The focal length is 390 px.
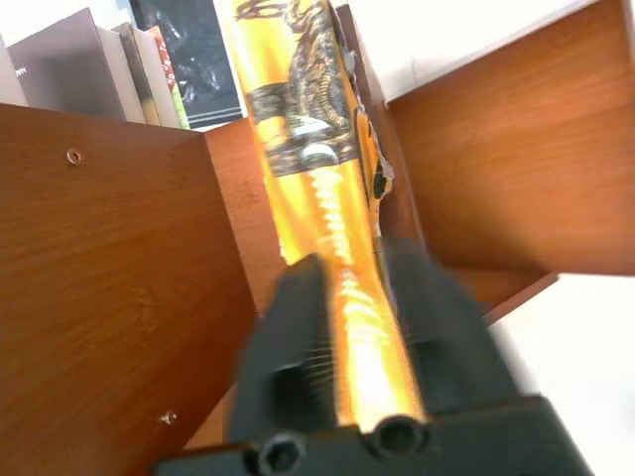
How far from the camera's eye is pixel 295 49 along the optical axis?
0.102 metres

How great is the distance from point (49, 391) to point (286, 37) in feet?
0.630

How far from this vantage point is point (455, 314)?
0.237 ft

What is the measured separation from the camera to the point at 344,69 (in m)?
0.105

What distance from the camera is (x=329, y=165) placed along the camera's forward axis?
0.332 feet

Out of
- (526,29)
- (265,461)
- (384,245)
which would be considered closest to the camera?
(265,461)

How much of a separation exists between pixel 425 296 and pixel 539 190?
0.793ft

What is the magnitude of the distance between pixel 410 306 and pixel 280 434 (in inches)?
1.29

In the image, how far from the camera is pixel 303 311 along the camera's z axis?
0.256 feet

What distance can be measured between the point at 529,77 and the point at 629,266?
137 millimetres

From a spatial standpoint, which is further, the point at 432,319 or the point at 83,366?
the point at 83,366

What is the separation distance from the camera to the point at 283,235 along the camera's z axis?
108 millimetres

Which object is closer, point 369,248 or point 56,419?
point 369,248

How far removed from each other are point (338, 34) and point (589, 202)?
8.64 inches

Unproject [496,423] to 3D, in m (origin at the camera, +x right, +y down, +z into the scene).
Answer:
(0.024, 0.025, 0.052)

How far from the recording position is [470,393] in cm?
6.2

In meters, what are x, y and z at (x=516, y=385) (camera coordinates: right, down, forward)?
(0.031, 0.023, 0.061)

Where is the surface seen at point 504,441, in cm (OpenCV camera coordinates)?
(2.4, 2.6, 4.9)

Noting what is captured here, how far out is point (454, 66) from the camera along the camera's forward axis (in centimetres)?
31.2

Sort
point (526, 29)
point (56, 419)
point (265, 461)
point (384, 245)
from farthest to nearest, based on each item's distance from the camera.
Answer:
point (526, 29) → point (56, 419) → point (384, 245) → point (265, 461)

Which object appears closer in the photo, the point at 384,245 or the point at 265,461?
the point at 265,461

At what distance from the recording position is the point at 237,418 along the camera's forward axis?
6.5cm

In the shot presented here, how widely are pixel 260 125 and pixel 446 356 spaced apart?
2.90 inches
